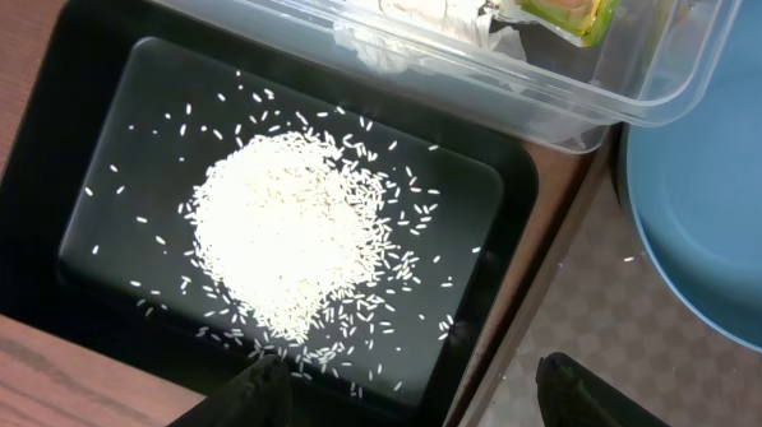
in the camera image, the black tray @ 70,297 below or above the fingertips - above
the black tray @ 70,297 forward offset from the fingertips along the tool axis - 145 millimeters
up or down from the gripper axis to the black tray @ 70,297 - down
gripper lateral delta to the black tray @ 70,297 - left by 216 millimeters
